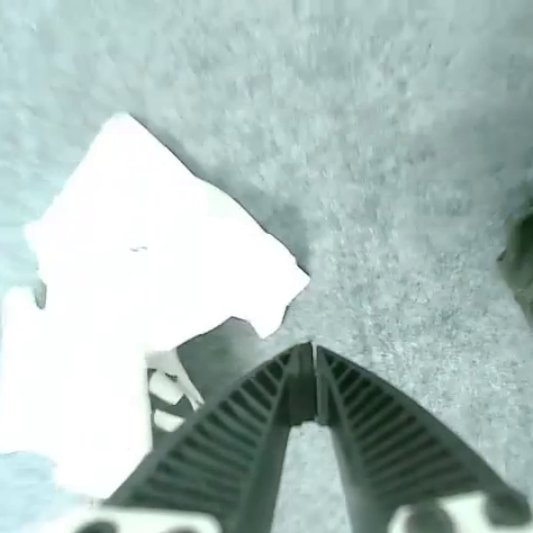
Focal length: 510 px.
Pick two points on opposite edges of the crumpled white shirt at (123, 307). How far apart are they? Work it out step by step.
Real size: about 18.5 cm
Opposite edges: (7, 451), (219, 190)
Size in the image = sqrt((219 - 7)^2 + (451 - 190)^2) = 336 px
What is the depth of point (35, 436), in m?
0.25
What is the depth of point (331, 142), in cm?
26.1
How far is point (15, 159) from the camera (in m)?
0.32
